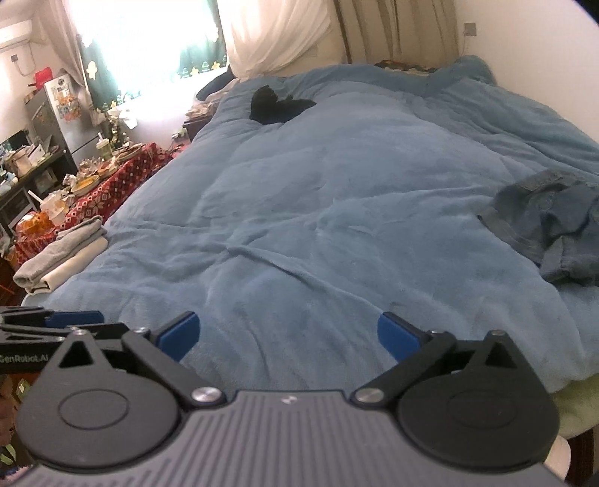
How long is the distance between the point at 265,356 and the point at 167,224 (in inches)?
20.24

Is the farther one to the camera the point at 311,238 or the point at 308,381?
the point at 311,238

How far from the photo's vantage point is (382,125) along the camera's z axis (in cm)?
84.1

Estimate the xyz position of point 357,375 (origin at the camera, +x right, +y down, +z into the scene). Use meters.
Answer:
(0.081, 0.159, 0.313)

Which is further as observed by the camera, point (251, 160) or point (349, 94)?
point (349, 94)

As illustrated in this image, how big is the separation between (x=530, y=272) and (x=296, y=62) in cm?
218.5

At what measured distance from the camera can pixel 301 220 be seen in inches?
24.07

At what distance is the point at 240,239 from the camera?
628mm

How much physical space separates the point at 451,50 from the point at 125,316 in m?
2.512

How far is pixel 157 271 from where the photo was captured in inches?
21.58

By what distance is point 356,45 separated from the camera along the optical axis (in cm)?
163.1

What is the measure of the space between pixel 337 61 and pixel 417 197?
184.1 centimetres

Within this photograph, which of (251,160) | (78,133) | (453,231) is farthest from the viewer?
(78,133)

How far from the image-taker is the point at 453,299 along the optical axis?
340 mm

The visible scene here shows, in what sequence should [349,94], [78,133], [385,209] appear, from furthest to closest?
[78,133] > [349,94] > [385,209]

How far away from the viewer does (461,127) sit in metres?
1.030

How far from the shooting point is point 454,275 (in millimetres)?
368

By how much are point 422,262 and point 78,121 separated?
3.842 m

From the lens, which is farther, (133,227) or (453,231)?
(133,227)

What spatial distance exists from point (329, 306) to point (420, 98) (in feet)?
5.177

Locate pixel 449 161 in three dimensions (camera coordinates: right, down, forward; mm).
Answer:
(384, -211, 576)

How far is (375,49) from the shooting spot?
164.3cm

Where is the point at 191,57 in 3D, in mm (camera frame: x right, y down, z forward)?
(-930, -1765, 2006)
